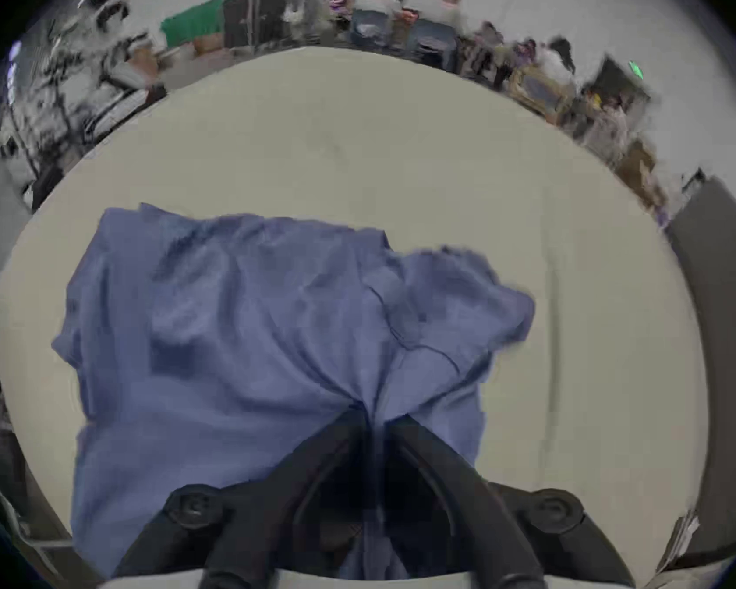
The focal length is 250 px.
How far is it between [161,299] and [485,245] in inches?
9.93

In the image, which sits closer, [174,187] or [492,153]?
[174,187]

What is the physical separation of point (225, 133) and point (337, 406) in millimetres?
362

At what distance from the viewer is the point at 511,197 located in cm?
26.6

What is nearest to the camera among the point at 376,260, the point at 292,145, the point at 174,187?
the point at 376,260

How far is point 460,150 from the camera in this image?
11.83 inches

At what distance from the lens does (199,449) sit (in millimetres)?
81

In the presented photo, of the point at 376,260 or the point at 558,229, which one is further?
the point at 558,229

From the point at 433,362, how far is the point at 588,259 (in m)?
0.315

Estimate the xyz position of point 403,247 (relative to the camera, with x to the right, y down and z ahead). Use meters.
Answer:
(0.029, -0.038, 0.197)

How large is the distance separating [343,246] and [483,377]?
0.118m

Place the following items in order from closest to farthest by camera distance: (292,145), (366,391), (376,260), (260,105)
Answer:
(366,391), (376,260), (292,145), (260,105)

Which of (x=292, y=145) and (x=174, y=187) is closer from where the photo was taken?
(x=174, y=187)

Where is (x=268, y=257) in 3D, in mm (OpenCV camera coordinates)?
(-52, -19, 123)

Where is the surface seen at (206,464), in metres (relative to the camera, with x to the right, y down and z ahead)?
(-0.073, 0.075, 0.078)

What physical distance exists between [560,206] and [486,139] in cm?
17.0

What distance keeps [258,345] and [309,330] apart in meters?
0.025

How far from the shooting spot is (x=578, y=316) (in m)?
0.200

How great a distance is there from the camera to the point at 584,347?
0.184 metres

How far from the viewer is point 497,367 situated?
0.164 metres

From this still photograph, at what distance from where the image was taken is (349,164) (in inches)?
9.50

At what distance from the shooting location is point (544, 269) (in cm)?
21.8

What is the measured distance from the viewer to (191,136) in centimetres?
25.5
